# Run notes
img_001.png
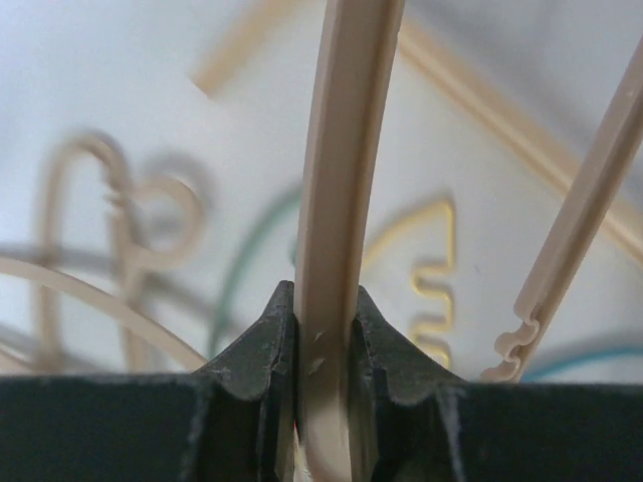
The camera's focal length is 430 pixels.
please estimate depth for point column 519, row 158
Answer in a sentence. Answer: From where the picture was taken, point column 519, row 158 is about 13.5 inches away.
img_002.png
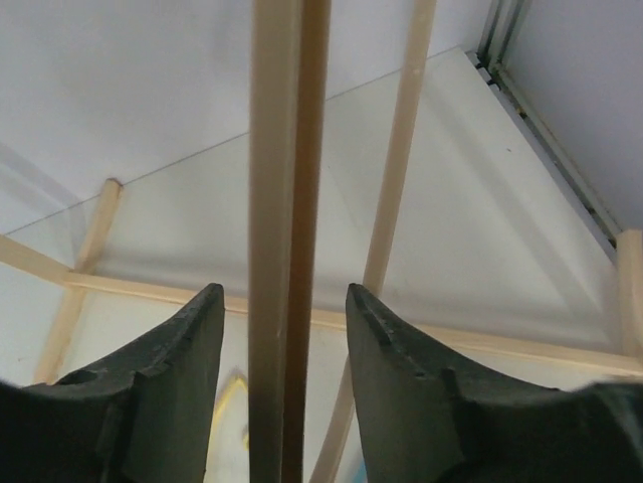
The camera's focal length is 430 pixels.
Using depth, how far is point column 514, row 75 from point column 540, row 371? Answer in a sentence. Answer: Measured point to point, point column 514, row 75 and point column 540, row 371 are 15.0 inches apart.
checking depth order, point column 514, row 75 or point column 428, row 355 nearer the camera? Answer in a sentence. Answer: Checking point column 514, row 75 against point column 428, row 355, the one with less depth is point column 428, row 355.
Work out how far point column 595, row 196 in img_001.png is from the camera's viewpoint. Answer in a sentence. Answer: Relative to the camera, point column 595, row 196 in img_001.png sits at a depth of 13.0 inches.
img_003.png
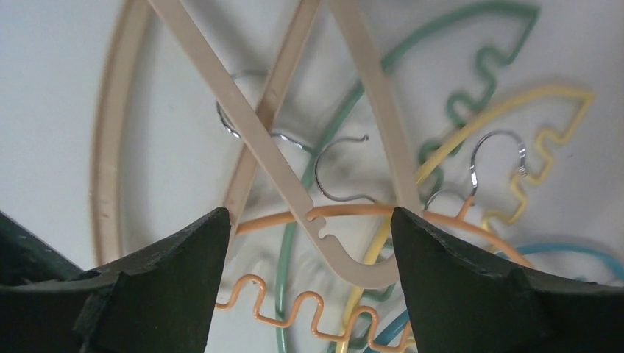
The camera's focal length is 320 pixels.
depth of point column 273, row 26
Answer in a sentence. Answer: Point column 273, row 26 has a depth from the camera of 8.9 inches.
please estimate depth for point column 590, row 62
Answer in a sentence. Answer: The range from the camera to point column 590, row 62 is 12.0 inches.
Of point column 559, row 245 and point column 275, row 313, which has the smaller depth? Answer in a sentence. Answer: Of point column 559, row 245 and point column 275, row 313, the lower depth value goes to point column 275, row 313.
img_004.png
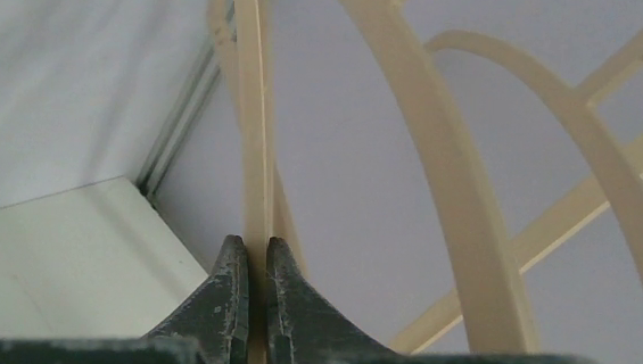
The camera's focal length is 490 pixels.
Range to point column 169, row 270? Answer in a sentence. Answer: The range from the camera to point column 169, row 270 is 24.7 inches.
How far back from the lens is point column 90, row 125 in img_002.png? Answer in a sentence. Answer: Seen from the camera, point column 90, row 125 in img_002.png lies at a depth of 17.9 inches.
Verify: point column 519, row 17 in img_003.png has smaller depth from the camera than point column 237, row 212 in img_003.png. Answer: No
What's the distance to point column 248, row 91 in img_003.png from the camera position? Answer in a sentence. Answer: From the lens, point column 248, row 91 in img_003.png is about 9.0 inches away.
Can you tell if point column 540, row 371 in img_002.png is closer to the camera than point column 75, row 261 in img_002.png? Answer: Yes
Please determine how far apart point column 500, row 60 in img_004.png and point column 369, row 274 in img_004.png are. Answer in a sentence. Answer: The actual distance between point column 500, row 60 in img_004.png and point column 369, row 274 in img_004.png is close to 11.2 inches.
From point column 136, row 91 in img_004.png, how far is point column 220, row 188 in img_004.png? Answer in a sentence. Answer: The straight-line distance between point column 136, row 91 in img_004.png and point column 220, row 188 in img_004.png is 7.3 inches.
